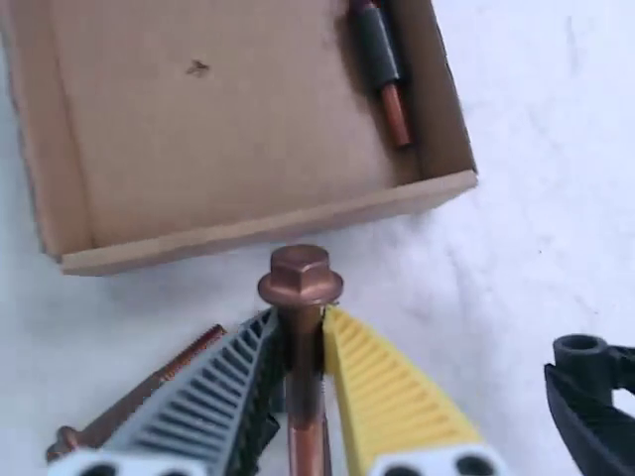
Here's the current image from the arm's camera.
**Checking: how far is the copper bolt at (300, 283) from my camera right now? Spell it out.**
Eleven centimetres.

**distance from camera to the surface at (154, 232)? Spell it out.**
Nineteen centimetres.

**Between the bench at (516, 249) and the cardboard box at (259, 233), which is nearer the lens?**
The cardboard box.

